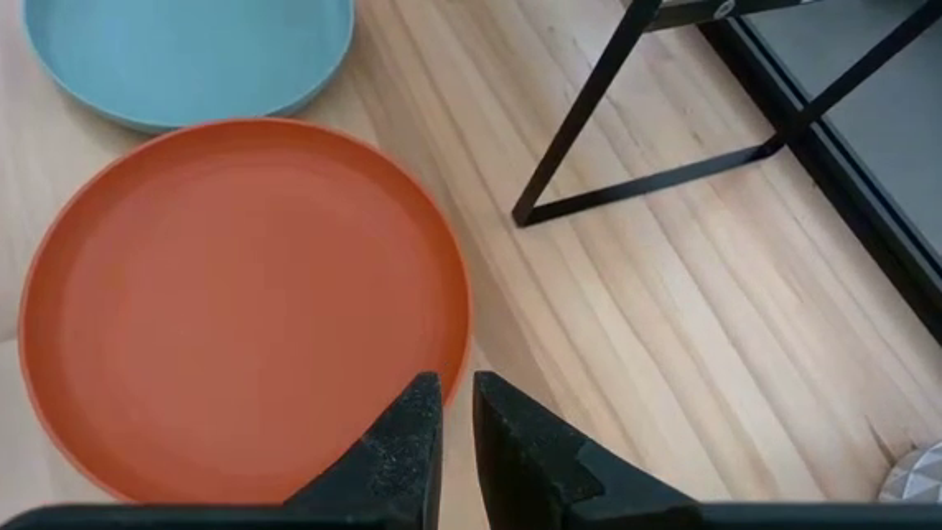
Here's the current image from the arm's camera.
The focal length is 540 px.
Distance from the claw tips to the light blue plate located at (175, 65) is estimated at 0.298 m.
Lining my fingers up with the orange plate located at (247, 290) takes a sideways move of 0.093 m left.
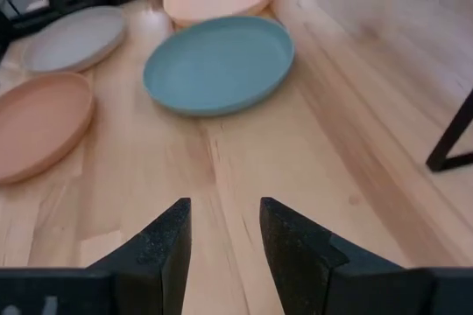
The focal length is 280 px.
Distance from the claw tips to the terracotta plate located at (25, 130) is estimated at 0.360 m.
